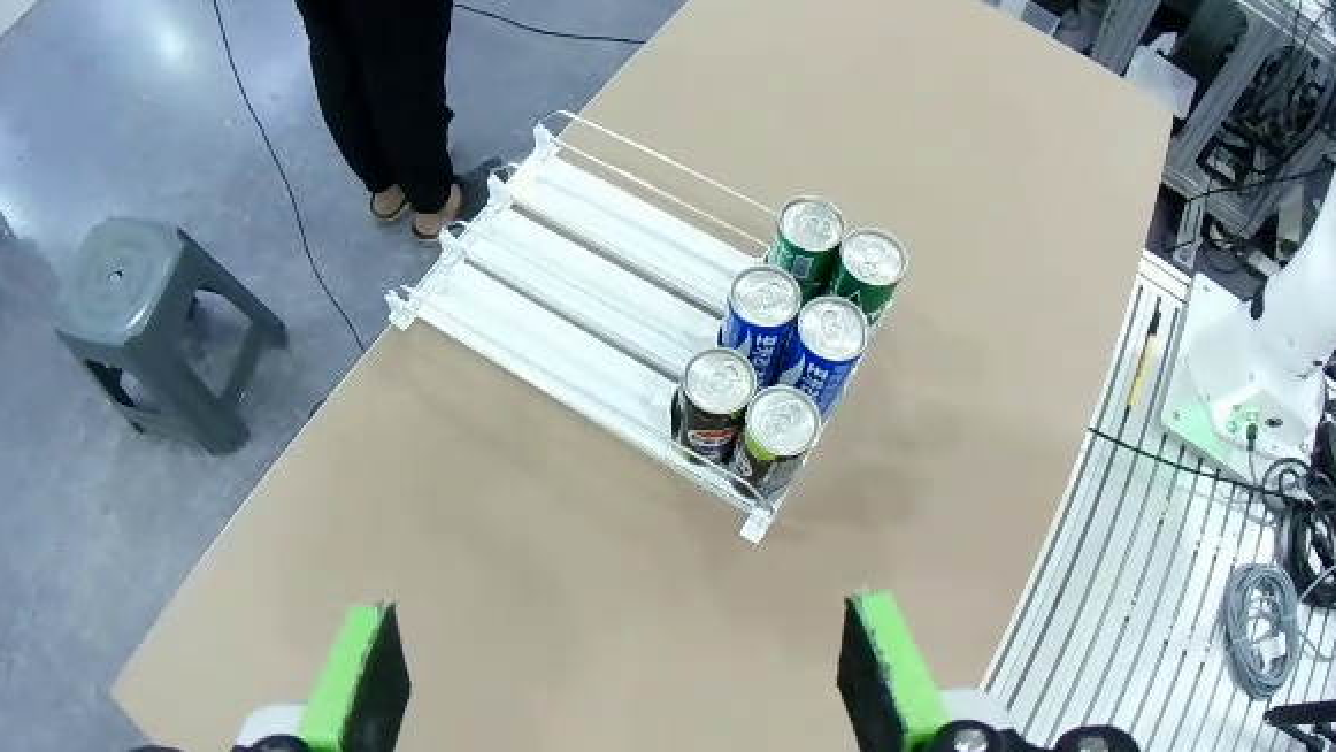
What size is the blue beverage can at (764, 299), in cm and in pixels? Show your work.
Actual size ≈ 7.0 cm
Edge pixels: (747, 357), (774, 267)
Apparent size = √((774 - 747)² + (357 - 267)²) = 94 px
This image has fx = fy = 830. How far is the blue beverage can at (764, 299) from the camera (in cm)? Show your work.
Depth = focal length × actual size / apparent size = 830 × 7.0 / 94 = 61.8 cm
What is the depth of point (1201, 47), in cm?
177.1
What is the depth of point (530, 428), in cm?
68.7
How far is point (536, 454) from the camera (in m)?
0.678
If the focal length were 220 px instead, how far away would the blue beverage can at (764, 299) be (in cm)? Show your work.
Depth = focal length × actual size / apparent size = 220 × 7.0 / 94 = 16.4 cm
